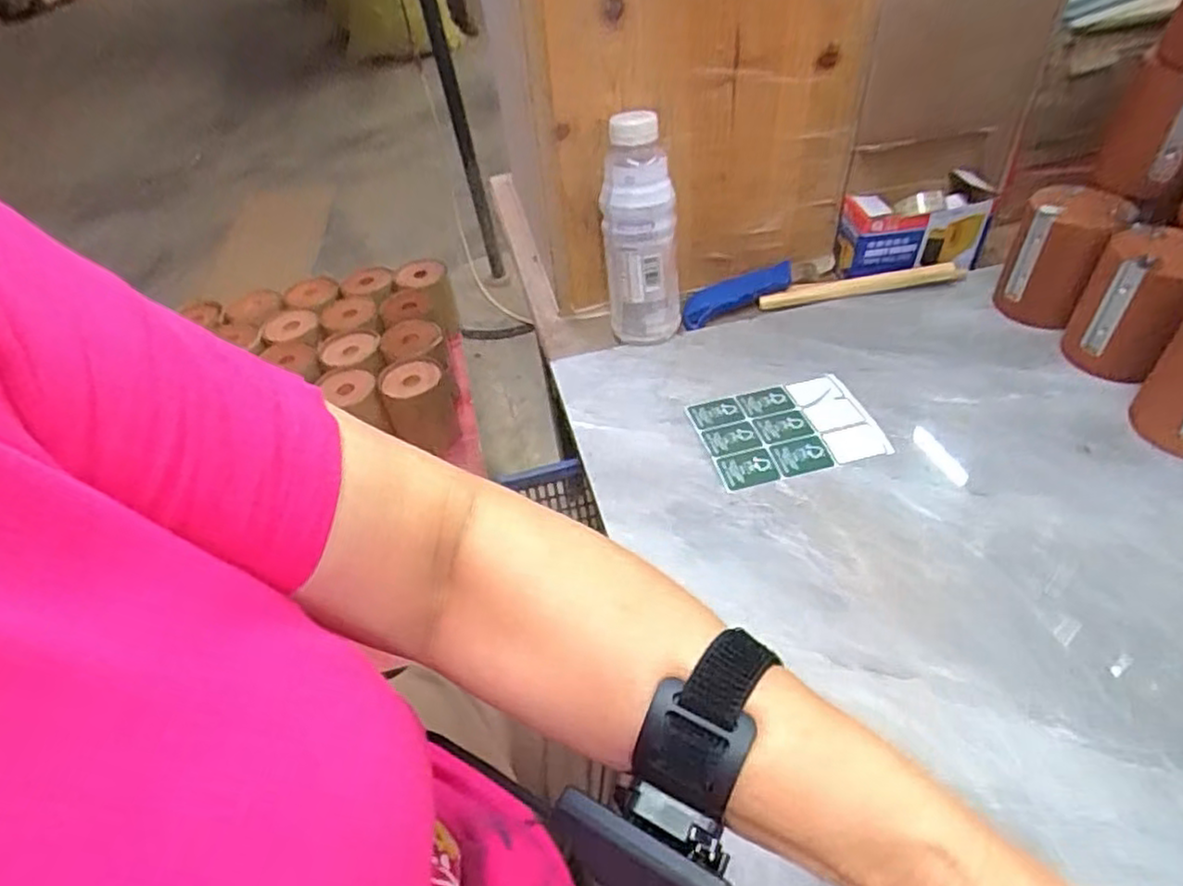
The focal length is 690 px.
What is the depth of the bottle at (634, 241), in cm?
62.6
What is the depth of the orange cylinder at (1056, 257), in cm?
62.8
